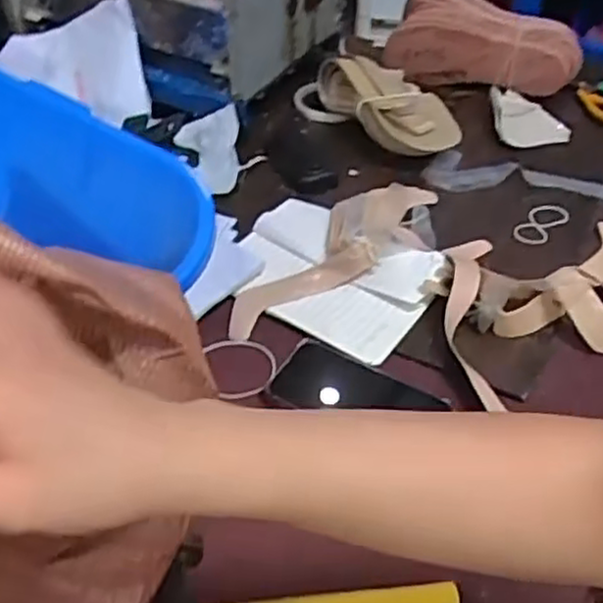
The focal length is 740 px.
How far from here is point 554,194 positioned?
2.752 feet

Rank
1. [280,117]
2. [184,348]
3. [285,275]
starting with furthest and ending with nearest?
[280,117] > [285,275] > [184,348]

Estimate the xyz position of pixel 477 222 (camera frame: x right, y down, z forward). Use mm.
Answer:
(191, -86, 808)

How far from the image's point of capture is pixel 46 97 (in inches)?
25.90

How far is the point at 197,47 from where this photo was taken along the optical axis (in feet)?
2.89

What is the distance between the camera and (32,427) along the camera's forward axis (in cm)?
26.5

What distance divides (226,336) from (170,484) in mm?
399

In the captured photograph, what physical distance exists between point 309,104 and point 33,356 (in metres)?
0.74

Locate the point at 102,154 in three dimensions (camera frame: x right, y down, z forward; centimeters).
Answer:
(-16.5, -12.2, 62.1)

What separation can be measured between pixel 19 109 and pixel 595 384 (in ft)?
1.86

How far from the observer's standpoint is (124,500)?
276 mm

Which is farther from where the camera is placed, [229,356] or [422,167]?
[422,167]

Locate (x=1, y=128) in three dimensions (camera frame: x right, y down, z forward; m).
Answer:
(-0.270, -0.155, 0.675)

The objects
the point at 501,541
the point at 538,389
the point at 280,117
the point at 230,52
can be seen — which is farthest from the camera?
the point at 280,117

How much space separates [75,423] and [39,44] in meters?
0.82

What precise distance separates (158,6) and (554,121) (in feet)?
1.66

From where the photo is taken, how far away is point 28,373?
271 mm

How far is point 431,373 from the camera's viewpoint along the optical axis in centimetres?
64.5

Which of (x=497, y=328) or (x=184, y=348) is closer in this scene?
(x=184, y=348)

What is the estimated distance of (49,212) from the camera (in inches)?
26.37

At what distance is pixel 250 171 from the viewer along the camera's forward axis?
2.880 ft

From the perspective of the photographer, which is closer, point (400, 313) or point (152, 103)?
point (400, 313)

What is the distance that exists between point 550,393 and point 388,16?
2317 mm
